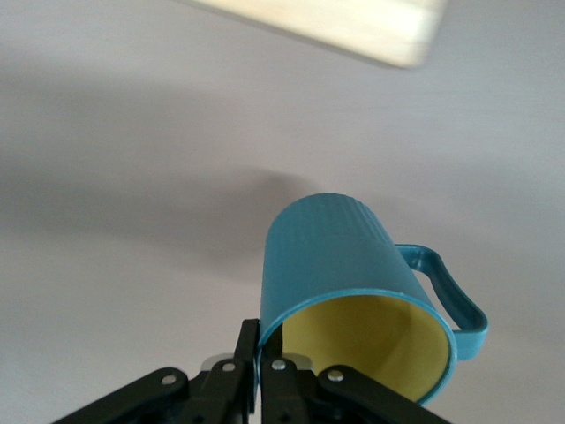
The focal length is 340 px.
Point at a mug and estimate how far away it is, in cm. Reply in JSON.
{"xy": [344, 293], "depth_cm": 12.7}
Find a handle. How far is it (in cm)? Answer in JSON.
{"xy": [420, 258], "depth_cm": 20.7}
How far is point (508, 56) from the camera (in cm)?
25.9
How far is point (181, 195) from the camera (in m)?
0.288
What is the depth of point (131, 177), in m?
0.280
